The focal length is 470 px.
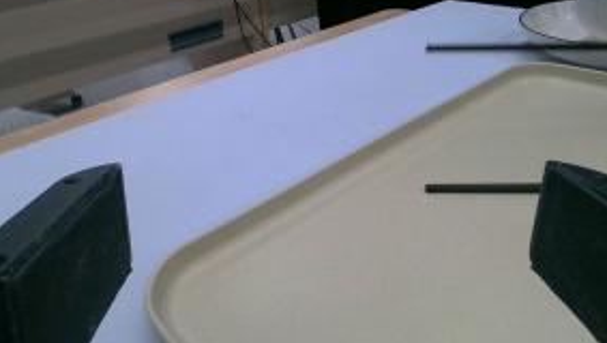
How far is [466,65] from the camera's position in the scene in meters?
0.449

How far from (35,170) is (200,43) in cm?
126.5

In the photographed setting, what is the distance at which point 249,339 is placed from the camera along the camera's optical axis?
0.629 feet

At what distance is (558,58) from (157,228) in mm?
391

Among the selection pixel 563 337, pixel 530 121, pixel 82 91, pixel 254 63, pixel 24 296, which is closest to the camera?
pixel 24 296

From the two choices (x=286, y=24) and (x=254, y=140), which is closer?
(x=254, y=140)

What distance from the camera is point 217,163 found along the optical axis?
1.051 ft

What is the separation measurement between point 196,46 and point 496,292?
145.3 centimetres

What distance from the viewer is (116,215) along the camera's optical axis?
90 millimetres

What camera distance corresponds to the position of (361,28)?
1.933ft

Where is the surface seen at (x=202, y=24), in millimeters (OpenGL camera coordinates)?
(-331, 482, -1495)

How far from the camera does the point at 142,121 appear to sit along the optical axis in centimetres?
39.5

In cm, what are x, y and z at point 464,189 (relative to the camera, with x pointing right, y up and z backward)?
(9.0, -1.0, -26.8)

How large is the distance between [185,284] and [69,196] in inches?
5.95

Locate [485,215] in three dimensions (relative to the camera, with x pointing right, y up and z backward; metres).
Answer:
(0.096, -0.023, -0.251)

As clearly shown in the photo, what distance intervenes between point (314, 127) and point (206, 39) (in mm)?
1277

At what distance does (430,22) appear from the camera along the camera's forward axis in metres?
0.589

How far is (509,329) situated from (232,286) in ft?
0.387

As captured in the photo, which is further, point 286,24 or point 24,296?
point 286,24

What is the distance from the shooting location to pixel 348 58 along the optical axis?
0.494 m

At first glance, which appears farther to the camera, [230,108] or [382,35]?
[382,35]

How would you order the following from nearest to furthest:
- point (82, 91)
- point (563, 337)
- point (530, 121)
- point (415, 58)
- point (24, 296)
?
point (24, 296), point (563, 337), point (530, 121), point (415, 58), point (82, 91)

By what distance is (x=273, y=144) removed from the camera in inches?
13.35
